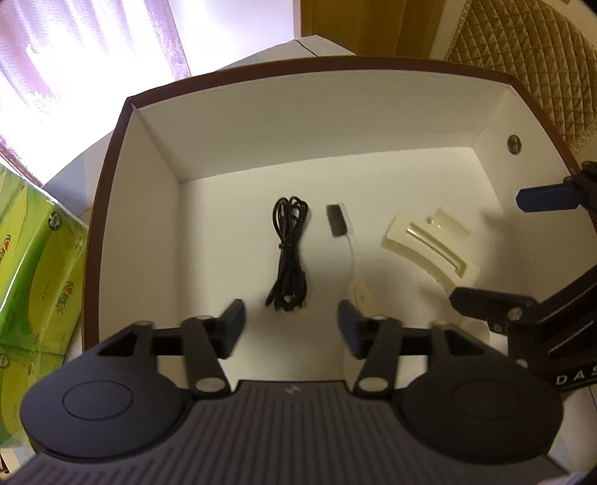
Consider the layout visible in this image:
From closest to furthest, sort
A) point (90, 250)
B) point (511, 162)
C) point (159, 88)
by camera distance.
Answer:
point (90, 250), point (159, 88), point (511, 162)

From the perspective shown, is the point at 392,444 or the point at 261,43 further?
the point at 261,43

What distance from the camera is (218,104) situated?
0.601ft

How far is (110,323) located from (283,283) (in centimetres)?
12.4

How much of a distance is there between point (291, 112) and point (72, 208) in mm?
284

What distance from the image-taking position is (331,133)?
9.18 inches

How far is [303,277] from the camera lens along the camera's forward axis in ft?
0.69

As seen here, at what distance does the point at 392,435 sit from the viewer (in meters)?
0.04

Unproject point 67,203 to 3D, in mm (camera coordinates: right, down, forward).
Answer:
(-285, -43, 265)

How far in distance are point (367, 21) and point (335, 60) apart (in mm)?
413

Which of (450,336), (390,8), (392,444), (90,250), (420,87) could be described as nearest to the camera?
(392,444)

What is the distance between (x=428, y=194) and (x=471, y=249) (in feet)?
0.23

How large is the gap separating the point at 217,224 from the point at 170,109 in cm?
10.9

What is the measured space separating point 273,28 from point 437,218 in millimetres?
466

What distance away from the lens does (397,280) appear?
0.22m

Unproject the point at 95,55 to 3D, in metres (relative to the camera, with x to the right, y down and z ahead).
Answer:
(-0.768, -0.710, 0.693)

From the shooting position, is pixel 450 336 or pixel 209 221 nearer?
pixel 450 336

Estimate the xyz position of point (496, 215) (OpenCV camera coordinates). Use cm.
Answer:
(21.6, -2.3, 23.7)

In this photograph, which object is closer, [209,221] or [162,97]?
[162,97]

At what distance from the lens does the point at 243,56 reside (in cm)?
59.5

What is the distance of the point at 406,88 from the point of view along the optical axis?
18.9 cm

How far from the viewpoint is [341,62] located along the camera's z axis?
0.547 ft

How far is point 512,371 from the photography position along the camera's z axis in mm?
49
